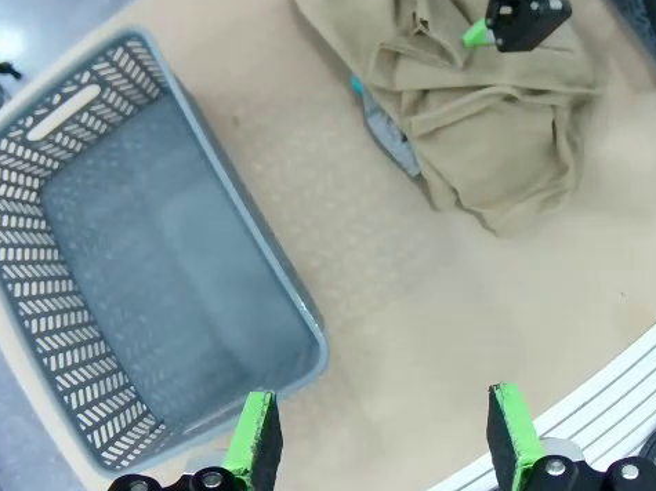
Operator: How far does the camera sit from the spot at pixel (300, 472) (centimeters)? Use a full sentence.
Robot: From the lens, the spot at pixel (300, 472) is about 46.3 cm away.
Operator: Is the gap between the camera and the spot at pixel (350, 316) smaller than 60 cm? (yes/no)
Robot: yes
Operator: Does the gap between the lens and the spot at pixel (21, 458) exceed 70 cm? (yes/no)
Robot: yes
Operator: Need depth of the spot at pixel (593, 283) from the camera. Measure in centimeters. Use a full sentence.
Robot: The depth of the spot at pixel (593, 283) is 44.4 cm.
